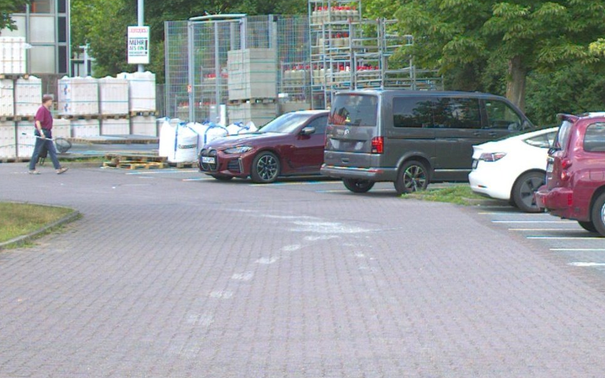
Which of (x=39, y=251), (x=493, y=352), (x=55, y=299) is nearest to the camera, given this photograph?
(x=493, y=352)

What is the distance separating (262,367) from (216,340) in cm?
199

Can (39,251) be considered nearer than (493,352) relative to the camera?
No

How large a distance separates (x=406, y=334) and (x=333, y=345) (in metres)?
0.83

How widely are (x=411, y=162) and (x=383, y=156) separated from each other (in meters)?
0.54

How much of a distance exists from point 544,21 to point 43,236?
22427 millimetres

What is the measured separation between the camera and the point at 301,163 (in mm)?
43687

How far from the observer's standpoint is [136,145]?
164ft

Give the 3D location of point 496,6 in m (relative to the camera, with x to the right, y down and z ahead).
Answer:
(4.29, -4.00, 46.95)

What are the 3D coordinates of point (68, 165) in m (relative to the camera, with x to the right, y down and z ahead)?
(-5.29, -0.53, 48.68)

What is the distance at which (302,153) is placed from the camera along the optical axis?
43.7 meters

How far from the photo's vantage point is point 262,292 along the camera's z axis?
18.7 m

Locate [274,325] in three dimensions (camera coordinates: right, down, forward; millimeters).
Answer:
(-211, 1001, 15887)

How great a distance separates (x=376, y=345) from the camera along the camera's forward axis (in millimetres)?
14509

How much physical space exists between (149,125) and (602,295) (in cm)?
4123

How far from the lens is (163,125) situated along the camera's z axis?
5930cm

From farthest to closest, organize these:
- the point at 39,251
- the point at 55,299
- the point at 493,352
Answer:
the point at 39,251, the point at 55,299, the point at 493,352

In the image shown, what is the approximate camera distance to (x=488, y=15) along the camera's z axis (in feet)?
156

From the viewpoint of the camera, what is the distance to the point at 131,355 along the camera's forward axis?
45.4ft

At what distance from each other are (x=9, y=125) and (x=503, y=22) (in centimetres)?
1614

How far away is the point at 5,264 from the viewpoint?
22.1 m
